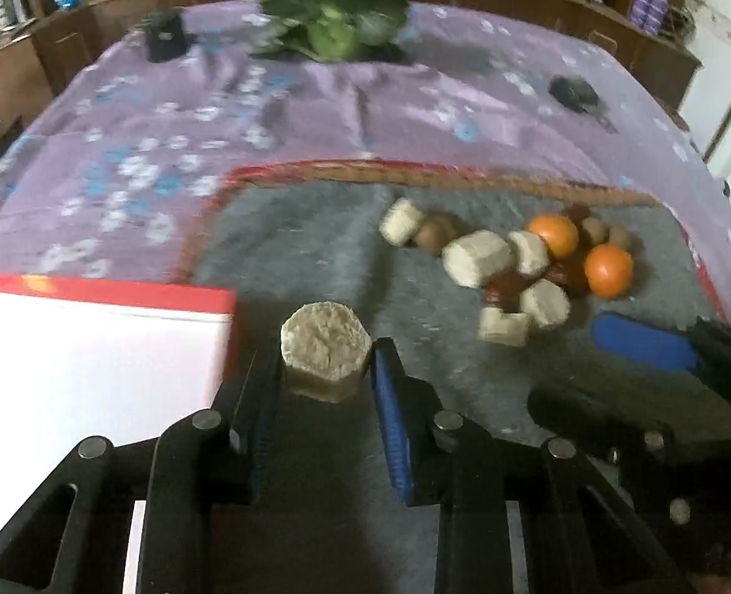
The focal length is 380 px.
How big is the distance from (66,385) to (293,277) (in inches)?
5.54

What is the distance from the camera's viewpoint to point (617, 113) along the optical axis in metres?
0.359

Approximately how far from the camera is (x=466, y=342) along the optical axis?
0.634 feet

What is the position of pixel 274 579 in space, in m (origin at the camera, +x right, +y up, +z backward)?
(-0.034, -0.120, -0.125)

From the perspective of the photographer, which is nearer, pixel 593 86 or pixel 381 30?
pixel 381 30

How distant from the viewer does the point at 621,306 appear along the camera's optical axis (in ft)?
0.694

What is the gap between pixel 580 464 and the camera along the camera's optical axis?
0.222 ft

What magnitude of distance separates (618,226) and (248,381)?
253mm

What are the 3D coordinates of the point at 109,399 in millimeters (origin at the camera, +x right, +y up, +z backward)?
(-122, -54, -152)

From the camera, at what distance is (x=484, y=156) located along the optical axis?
10.69 inches

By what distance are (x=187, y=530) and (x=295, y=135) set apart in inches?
11.21

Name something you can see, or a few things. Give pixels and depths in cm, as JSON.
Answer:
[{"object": "grey mat", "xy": [303, 251], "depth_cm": 21.4}, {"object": "purple flowered cloth", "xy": [181, 127], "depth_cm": 28.3}, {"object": "red box", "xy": [93, 291], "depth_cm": 16.7}, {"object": "green plant", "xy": [339, 16], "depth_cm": 29.9}, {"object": "beige hexagonal cake", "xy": [325, 350], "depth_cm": 11.1}]

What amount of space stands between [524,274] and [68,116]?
464 millimetres

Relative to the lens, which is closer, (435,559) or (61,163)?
(435,559)

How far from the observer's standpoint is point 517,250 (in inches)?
8.09

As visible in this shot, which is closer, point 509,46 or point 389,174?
point 389,174

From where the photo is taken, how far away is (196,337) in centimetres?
17.7

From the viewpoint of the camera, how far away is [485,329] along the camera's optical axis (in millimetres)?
182
